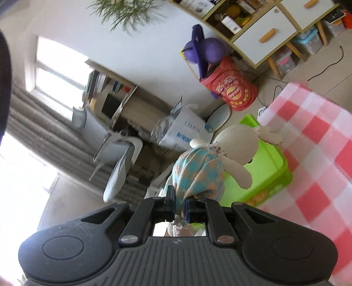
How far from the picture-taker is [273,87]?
0.831 meters

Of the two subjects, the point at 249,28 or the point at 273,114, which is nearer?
the point at 273,114

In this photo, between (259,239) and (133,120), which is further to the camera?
(133,120)

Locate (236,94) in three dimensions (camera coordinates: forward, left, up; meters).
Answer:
(0.956, -0.377, 0.372)

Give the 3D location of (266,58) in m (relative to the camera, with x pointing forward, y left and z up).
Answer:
(0.695, -0.490, 0.523)

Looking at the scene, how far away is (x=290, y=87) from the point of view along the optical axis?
13.90 inches

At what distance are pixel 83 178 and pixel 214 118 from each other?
1.373 meters

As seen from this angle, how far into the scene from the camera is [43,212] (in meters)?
1.226

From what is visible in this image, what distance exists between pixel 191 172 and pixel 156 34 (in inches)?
46.36

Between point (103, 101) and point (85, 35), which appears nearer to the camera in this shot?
point (85, 35)

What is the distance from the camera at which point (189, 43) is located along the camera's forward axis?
2.680 ft

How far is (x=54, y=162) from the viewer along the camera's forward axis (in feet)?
4.318

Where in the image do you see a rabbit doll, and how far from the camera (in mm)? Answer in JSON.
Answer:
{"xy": [202, 174], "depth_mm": 115}

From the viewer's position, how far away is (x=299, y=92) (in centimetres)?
31.7

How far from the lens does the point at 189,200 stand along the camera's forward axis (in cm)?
9.8

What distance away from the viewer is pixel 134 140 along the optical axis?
4.146 feet

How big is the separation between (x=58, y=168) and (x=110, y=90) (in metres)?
0.954

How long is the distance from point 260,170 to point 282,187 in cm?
8.5
